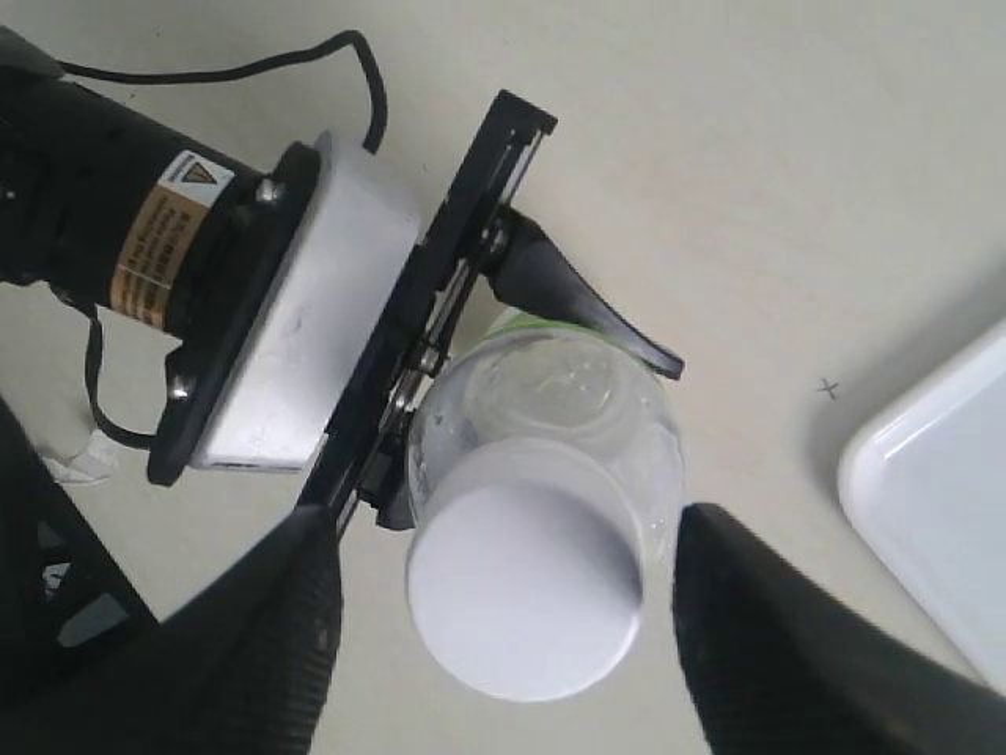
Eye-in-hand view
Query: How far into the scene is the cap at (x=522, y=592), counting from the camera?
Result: approximately 12.5 cm
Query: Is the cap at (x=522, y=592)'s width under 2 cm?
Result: no
